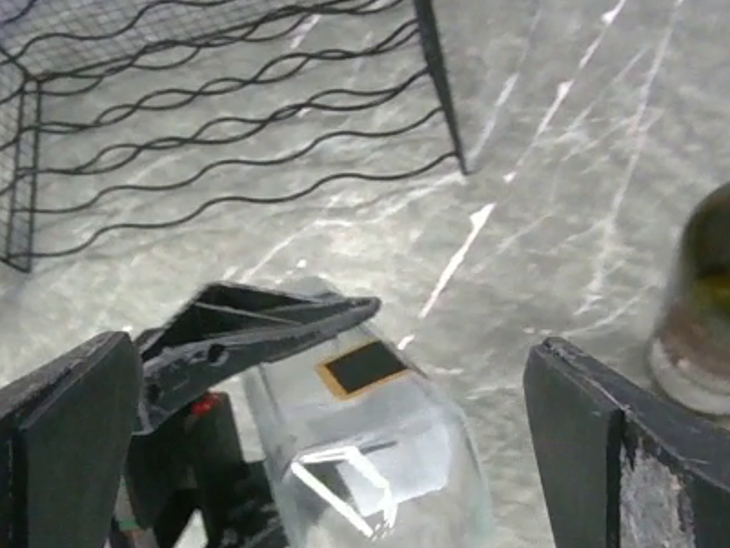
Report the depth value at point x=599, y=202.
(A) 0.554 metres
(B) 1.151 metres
(A)
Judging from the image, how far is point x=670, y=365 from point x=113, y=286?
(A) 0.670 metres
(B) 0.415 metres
(B)
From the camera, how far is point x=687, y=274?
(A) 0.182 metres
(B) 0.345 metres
(B)
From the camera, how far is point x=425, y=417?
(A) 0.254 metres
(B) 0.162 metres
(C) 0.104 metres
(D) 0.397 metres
(A)
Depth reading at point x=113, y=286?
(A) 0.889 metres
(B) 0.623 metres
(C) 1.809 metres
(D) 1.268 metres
(B)
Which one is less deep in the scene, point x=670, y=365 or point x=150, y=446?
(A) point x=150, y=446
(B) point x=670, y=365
(A)
